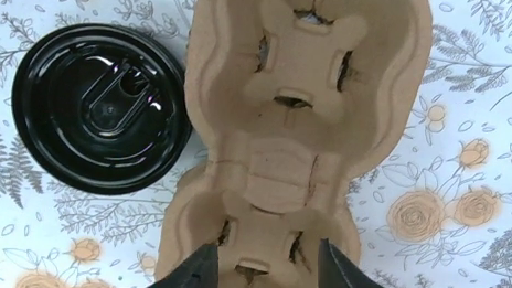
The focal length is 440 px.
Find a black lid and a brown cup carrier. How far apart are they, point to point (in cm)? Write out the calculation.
Black lid: pixel (98, 104), depth ~ 23.6 cm
Brown cup carrier: pixel (309, 45), depth ~ 22.7 cm
Offset in the image plane ~ 11.8 cm
Depth offset = 23.6 - 22.7 = 0.9 cm
Straight-line distance = sqrt(offset in the image plane**2 + depth offset**2) = sqrt(11.8**2 + 0.9**2) = 11.8 cm
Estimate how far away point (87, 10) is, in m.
0.25
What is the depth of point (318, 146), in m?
0.21
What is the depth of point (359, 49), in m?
0.22
